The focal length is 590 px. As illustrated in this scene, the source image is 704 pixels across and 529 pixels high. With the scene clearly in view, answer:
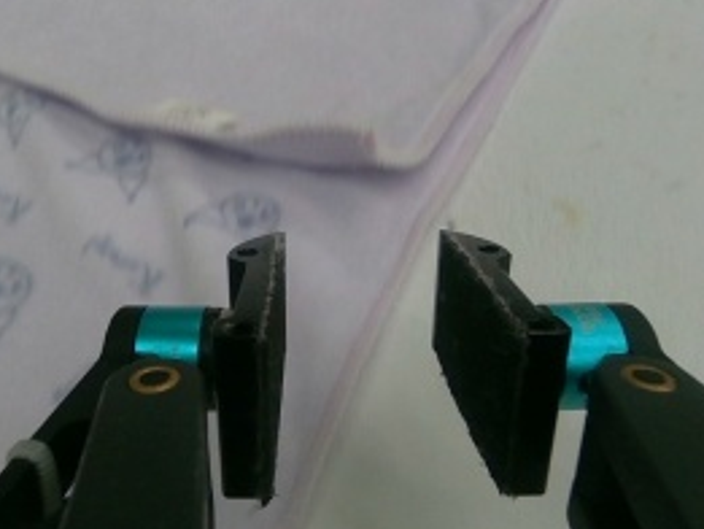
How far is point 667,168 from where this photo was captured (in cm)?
19.6

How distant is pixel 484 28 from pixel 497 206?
3.84 inches

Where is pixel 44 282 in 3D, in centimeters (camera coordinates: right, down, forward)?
(-9.0, 0.5, 16.5)

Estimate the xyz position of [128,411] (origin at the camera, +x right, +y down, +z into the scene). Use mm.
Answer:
(-24, 16, 61)

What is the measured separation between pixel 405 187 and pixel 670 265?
0.078m

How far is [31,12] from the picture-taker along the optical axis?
0.251m

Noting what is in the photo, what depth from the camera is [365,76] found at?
223 mm

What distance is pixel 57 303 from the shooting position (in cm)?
16.1

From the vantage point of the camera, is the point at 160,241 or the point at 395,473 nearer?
the point at 395,473

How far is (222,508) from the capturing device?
0.130 metres

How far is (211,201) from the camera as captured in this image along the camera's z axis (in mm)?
185

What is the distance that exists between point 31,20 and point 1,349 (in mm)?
169

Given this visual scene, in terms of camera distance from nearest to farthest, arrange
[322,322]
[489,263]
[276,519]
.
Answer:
[489,263] < [276,519] < [322,322]

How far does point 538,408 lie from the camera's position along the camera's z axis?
7.6cm

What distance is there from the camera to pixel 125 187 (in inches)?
7.38

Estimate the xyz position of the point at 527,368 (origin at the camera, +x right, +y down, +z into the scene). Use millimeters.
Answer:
(21, 13, 74)

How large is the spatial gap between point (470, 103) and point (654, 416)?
0.549 feet

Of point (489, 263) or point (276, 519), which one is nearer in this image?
point (489, 263)

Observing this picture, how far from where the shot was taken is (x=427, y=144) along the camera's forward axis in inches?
7.92

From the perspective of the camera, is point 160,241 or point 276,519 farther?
point 160,241

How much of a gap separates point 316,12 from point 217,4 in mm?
45

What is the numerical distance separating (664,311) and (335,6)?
17.8 cm

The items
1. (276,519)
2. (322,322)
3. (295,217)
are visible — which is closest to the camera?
(276,519)
